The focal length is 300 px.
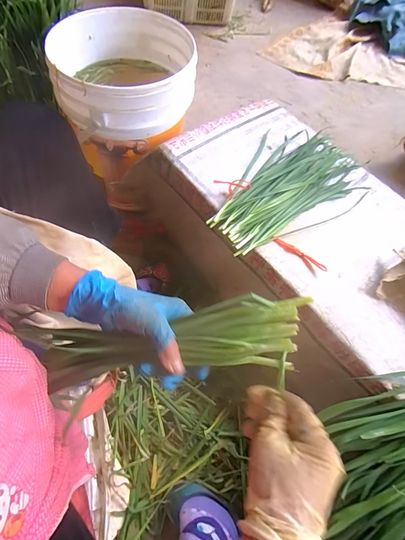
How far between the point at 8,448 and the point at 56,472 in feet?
0.315

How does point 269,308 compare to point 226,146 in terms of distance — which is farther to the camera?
point 226,146

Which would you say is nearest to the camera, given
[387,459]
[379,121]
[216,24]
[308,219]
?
[387,459]

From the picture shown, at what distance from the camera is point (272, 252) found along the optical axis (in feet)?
1.755

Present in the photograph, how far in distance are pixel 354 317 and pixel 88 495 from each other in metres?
0.470

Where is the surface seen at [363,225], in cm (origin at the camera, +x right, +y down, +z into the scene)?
(29.0, -9.0, 58.9)

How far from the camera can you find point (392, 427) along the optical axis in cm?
44.3

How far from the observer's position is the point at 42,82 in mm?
669

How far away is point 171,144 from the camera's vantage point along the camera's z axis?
603 mm

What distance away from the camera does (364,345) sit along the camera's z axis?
487 mm

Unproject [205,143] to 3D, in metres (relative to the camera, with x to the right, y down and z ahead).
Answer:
(0.001, -0.275, 0.624)

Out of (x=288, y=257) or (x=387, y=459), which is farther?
(x=288, y=257)

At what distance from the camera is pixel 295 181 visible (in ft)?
1.877

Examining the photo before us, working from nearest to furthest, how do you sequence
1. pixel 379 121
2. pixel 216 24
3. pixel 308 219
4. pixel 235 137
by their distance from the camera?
pixel 308 219 < pixel 235 137 < pixel 379 121 < pixel 216 24

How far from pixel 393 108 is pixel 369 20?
0.605 meters

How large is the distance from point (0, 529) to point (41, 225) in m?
0.299

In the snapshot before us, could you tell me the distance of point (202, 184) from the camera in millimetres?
576

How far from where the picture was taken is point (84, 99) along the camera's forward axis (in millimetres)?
506

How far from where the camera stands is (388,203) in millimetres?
626

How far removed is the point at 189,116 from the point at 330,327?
919mm

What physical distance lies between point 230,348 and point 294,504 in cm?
11.8

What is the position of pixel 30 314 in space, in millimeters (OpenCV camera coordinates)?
(-225, 54, 374)

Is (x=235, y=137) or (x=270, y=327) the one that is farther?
(x=235, y=137)
